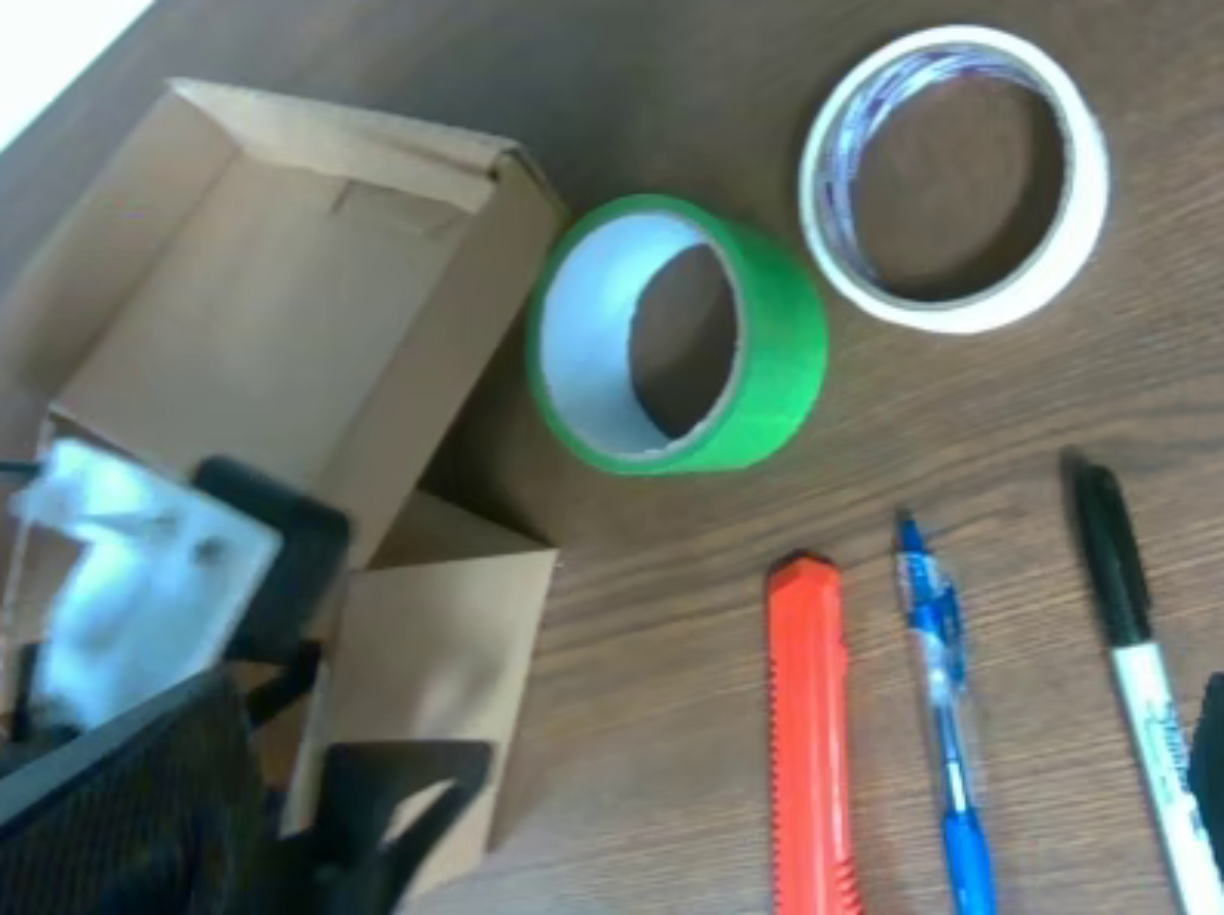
**Would the tape roll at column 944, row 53 get closer to the centre if the camera's view shifted left?**
no

**Going by the picture, should the tape roll be shifted right or left to make it more off-centre?**
right

